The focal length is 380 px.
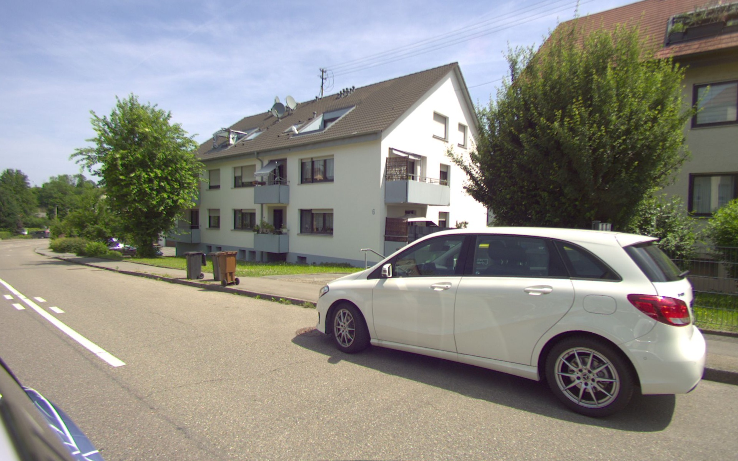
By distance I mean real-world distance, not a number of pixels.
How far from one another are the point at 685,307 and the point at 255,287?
385 inches

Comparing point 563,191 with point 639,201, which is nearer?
point 639,201

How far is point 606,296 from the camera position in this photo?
307cm

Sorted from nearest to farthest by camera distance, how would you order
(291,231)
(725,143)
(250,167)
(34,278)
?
(725,143)
(34,278)
(291,231)
(250,167)

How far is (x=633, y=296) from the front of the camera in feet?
9.68

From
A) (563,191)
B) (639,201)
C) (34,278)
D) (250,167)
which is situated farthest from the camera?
(250,167)

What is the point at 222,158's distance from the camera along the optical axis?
82.7ft

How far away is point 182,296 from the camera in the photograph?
10552 millimetres

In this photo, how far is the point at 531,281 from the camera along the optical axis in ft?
11.5

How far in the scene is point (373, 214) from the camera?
1735 centimetres

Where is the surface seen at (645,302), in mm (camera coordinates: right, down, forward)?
(2116, 538, 2878)

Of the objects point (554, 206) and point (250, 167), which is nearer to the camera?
point (554, 206)

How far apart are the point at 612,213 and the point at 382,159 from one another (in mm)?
10547

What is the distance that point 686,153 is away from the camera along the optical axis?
287 inches

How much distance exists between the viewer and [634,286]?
302 centimetres

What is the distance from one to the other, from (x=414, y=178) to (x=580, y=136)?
981 centimetres

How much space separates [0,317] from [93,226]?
24.6 m

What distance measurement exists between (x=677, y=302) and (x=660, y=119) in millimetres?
6092

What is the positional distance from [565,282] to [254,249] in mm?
20237

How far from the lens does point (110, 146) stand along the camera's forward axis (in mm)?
23565

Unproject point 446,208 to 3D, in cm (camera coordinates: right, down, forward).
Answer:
(422, -103, 1961)

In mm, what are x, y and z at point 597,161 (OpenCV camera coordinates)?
(4237, -1187, 6949)

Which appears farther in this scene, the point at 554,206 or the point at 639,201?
the point at 554,206
